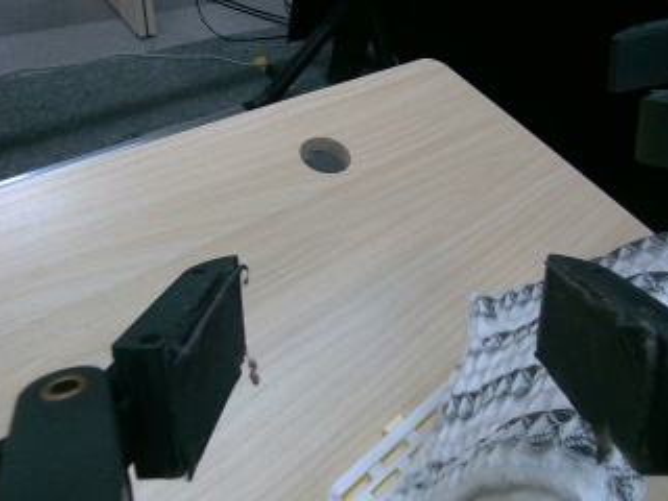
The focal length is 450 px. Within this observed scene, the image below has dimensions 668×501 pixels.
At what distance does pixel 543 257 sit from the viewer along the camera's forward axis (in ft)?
1.341

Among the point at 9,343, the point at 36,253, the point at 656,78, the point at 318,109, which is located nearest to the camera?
the point at 656,78

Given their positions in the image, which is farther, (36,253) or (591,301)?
(36,253)

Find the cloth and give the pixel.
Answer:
(529, 408)

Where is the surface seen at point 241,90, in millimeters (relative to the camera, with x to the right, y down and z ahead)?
(-294, -509, 1457)

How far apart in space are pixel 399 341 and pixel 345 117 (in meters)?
0.250

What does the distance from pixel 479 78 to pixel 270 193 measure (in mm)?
985

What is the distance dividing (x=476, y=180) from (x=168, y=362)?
431 millimetres

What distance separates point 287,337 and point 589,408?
0.829 ft

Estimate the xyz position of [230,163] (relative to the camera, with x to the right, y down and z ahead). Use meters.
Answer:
(-0.090, -0.076, 0.404)

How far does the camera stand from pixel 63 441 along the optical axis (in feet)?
0.181

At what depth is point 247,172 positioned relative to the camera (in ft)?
1.319

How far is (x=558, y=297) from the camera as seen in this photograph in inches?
3.47

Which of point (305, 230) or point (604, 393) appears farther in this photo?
point (305, 230)

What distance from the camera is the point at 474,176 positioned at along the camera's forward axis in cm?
45.7

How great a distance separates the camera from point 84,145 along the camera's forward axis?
122.0 cm

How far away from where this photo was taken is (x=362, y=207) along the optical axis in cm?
40.4

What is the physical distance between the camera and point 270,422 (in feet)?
0.930
